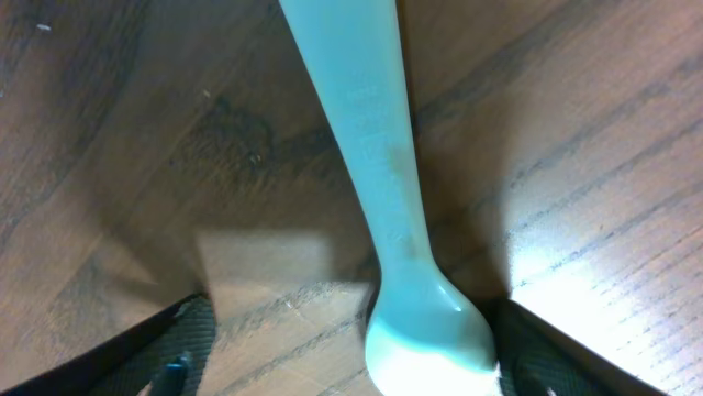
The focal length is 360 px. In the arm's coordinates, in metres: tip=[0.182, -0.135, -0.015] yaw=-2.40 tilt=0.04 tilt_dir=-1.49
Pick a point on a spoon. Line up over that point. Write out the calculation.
Spoon: at (431, 353)
Going straight down, the gripper lands at: (347, 321)
Offset right in the picture ≈ 0.020 m
Offset up in the picture ≈ -0.001 m
Picture right, in the arm's axes = (cos(yaw), sin(yaw)) = (cos(-2.40), sin(-2.40)) = (-0.737, -0.675)
Picture up, in the arm's axes = (-sin(yaw), cos(yaw)) = (0.675, -0.737)
Move = offset right · picture right + offset up · picture up = 0.020 · (-0.737, -0.675) + (-0.001) · (0.675, -0.737) = (-0.015, -0.013) m
Goal = tip + move = (0.182, -0.135) + (-0.015, -0.013) = (0.167, -0.148) m
Length of the move = √((-0.015)² + (-0.013)²) = 0.01985 m
Lined up before moving (within 0.02 m)? 0.01985 < 0.02, so yes
